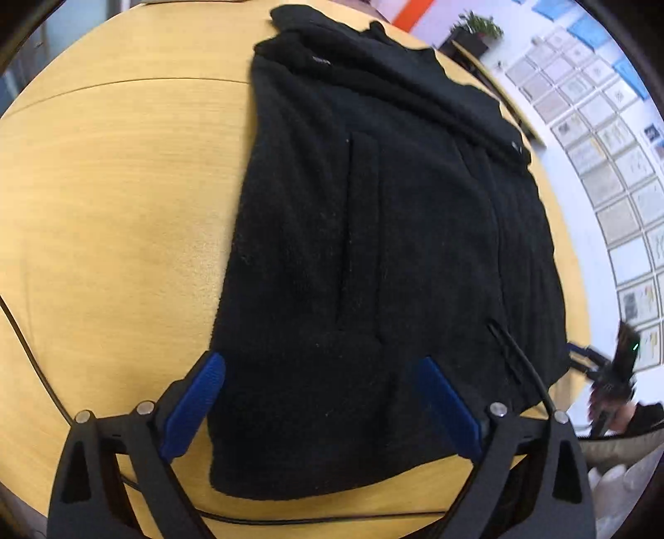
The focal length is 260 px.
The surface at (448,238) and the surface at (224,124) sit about 227 mm from each other.
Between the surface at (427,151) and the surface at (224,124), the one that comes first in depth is the surface at (224,124).
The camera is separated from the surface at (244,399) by 135 mm.
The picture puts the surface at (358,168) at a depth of 195 mm.
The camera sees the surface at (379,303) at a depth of 177 mm.
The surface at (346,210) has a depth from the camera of 186 mm.
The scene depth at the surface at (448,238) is 217 mm.
